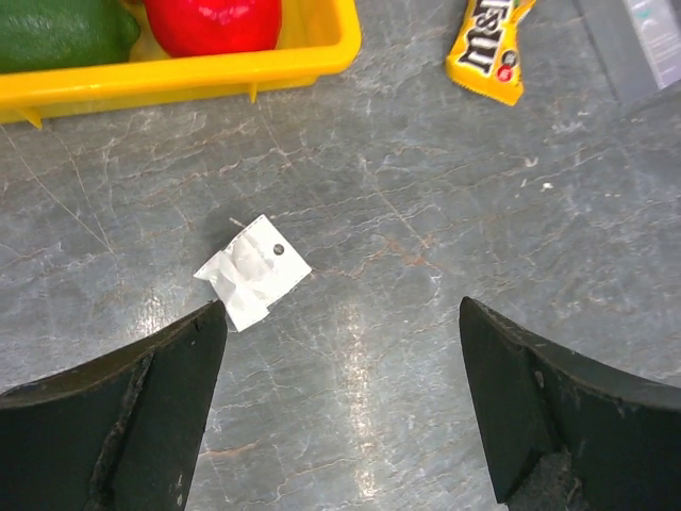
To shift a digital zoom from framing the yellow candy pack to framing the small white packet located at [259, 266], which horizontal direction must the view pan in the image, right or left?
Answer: left
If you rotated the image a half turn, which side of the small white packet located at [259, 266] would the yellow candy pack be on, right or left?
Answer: left
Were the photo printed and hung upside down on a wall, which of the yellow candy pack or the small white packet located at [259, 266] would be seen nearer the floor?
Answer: the yellow candy pack
